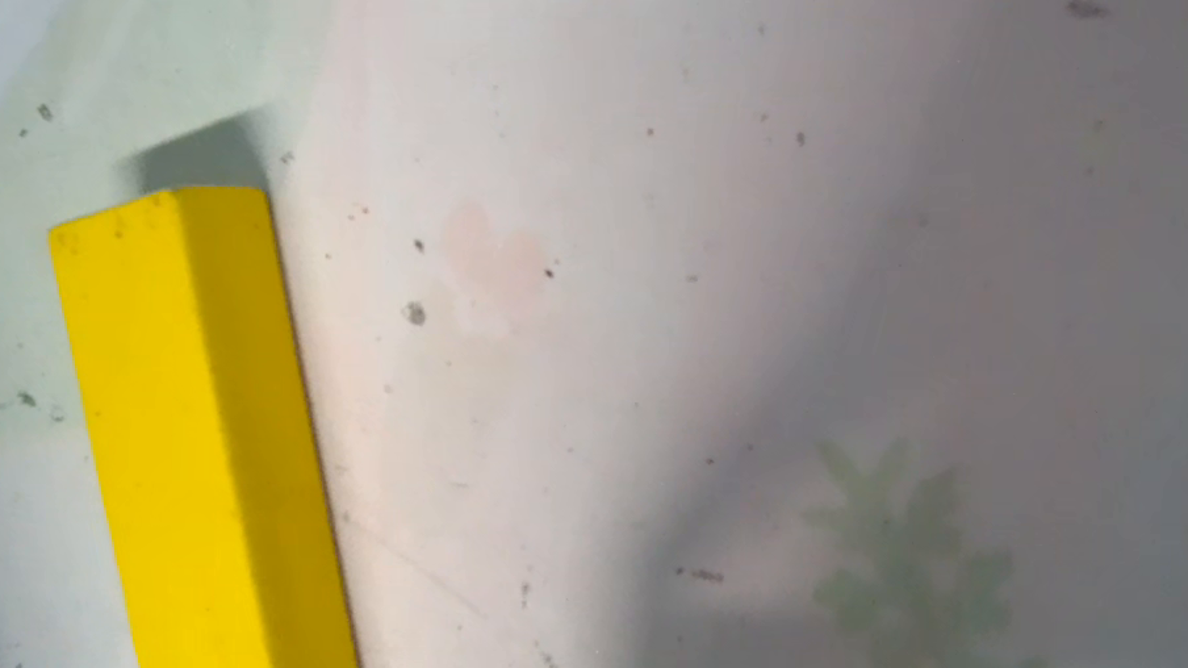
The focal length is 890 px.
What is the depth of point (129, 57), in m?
0.141
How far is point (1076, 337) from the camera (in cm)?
9.0
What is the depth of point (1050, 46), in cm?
8.7
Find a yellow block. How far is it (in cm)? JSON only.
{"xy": [162, 270], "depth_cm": 11.9}
